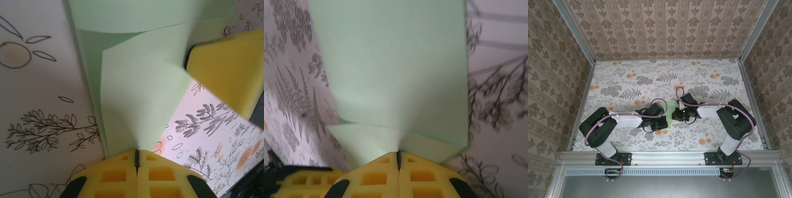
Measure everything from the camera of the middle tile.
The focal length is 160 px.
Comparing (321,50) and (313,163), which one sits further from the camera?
(313,163)

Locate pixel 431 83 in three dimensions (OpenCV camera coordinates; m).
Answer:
(0.015, -0.007, 0.069)

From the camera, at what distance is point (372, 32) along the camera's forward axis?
0.274 feet

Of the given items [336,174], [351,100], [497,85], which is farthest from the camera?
[336,174]

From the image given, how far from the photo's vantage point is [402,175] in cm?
6.5

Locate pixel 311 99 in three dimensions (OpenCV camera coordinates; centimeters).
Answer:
(-8.5, 0.1, 15.9)

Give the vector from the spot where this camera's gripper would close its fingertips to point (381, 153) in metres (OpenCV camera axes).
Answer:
(-0.011, 0.000, 0.011)

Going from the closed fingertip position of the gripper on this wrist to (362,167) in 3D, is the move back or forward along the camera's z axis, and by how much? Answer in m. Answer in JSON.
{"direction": "back", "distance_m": 0.021}

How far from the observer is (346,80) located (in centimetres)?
11.0

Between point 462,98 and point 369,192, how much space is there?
49mm

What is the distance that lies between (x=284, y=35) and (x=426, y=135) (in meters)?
0.17

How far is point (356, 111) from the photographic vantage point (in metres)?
0.11

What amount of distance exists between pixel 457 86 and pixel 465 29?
0.068 ft

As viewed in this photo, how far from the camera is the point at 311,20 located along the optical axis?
120mm

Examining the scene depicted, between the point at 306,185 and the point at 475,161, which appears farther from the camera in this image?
the point at 306,185

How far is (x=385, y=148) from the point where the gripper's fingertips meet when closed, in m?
0.01

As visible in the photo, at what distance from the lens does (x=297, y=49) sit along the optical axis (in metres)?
0.15

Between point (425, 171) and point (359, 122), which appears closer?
point (425, 171)

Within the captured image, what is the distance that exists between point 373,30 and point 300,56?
0.10 meters

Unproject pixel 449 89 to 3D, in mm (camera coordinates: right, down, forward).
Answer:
(21, -4, 65)

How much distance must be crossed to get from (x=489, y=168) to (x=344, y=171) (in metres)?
0.13

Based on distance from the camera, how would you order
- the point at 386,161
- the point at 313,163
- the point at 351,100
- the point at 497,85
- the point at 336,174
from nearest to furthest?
1. the point at 497,85
2. the point at 386,161
3. the point at 351,100
4. the point at 336,174
5. the point at 313,163

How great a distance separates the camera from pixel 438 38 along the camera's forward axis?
62 mm

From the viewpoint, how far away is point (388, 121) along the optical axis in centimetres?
9.3

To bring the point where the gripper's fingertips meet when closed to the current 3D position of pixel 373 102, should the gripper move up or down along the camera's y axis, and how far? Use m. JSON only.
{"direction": "up", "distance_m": 0.033}

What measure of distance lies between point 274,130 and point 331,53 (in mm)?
310

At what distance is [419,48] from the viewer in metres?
0.07
